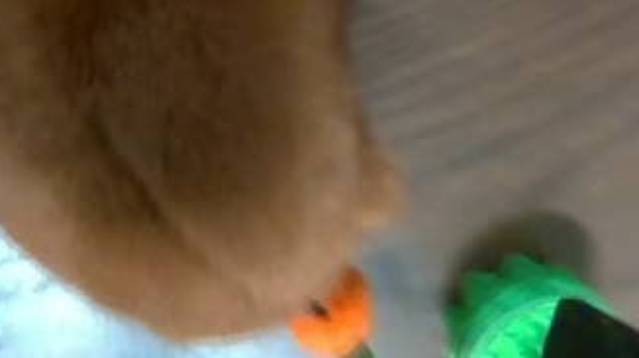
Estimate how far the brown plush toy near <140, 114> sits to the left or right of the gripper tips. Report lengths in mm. Left: 15 millimetres.
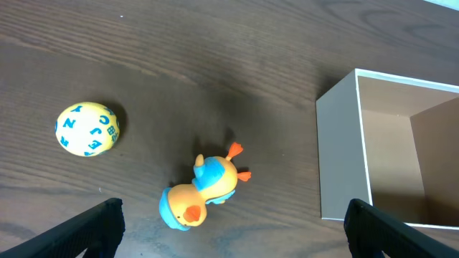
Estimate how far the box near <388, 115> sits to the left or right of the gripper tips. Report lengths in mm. Right: 273 millimetres.
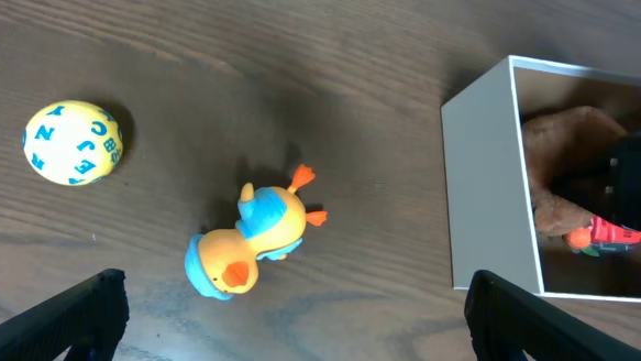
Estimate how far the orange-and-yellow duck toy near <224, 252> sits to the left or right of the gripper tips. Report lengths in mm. Left: 49 millimetres.
